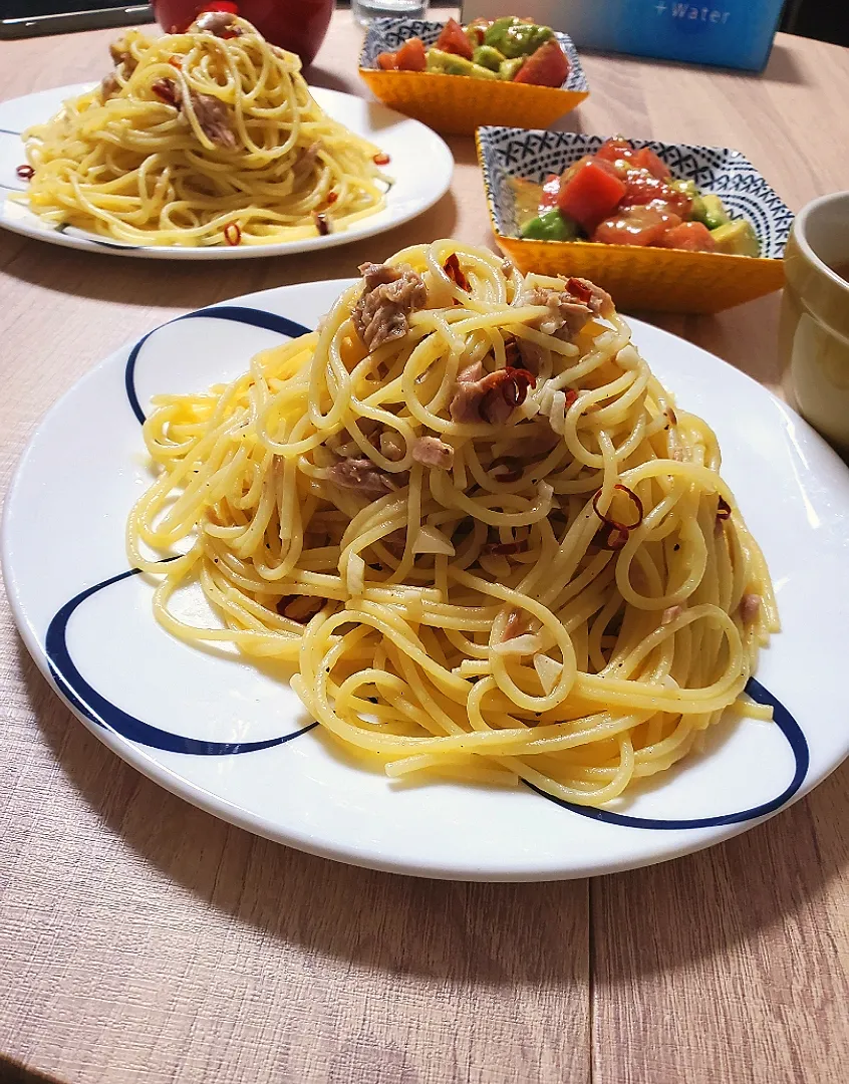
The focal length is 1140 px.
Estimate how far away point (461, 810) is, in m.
0.295
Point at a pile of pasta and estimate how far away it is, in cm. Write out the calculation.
Location: (467, 531)
Edge pixels: (163, 396), (753, 661)
Size in the image = sqrt((753 - 163)^2 + (661 - 396)^2) = 647 px
True size ≈ 19.8 cm
Distance = focal length * true size / size in the image = 1140 * 19.8 / 647 = 34.9 cm
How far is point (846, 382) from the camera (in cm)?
40.6
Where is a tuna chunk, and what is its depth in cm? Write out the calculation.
Location: (568, 307)
Edge pixels: (525, 303), (610, 299)
Size in the image = sqrt((610 - 525)^2 + (303 - 299)^2) = 85 px
True size ≈ 2.6 cm
Distance = focal length * true size / size in the image = 1140 * 2.6 / 85 = 34.9 cm
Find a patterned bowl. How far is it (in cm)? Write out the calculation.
Location: (634, 262)
Edge pixels: (485, 185), (782, 262)
Size in the image = sqrt((782 - 485)^2 + (262 - 185)^2) = 307 px
True size ≈ 13.5 cm
Distance = focal length * true size / size in the image = 1140 * 13.5 / 307 = 50.1 cm
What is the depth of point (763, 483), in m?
0.389
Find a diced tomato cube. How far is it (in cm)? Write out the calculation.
Location: (635, 227)
Edge pixels: (592, 234), (679, 219)
Size in the image = sqrt((679 - 592)^2 + (234 - 219)^2) = 88 px
True size ≈ 3.9 cm
Distance = focal length * true size / size in the image = 1140 * 3.9 / 88 = 50.5 cm
